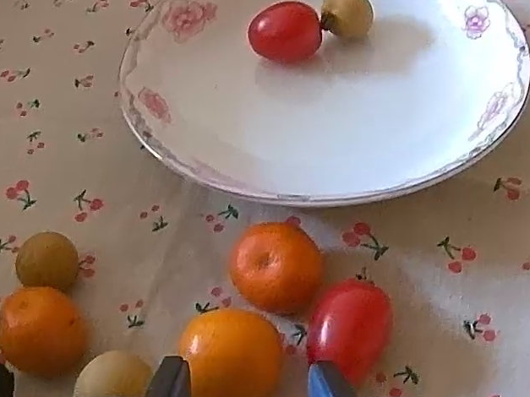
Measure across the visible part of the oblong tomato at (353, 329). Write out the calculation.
Physical size ≈ 2.8 cm
Endpoints: (313, 309), (387, 346)
Apparent size = sqrt((387 - 313)^2 + (346 - 309)^2) = 83 px
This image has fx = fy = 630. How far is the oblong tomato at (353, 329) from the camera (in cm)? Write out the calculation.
Distance = focal length * physical size / apparent size = 630 * 2.8 / 83 = 21.3 cm
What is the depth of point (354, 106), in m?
0.284
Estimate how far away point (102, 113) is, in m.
0.311
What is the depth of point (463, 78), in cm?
27.8
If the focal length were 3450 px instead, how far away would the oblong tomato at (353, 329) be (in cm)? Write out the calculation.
Distance = focal length * physical size / apparent size = 3450 * 2.8 / 83 = 116.4 cm
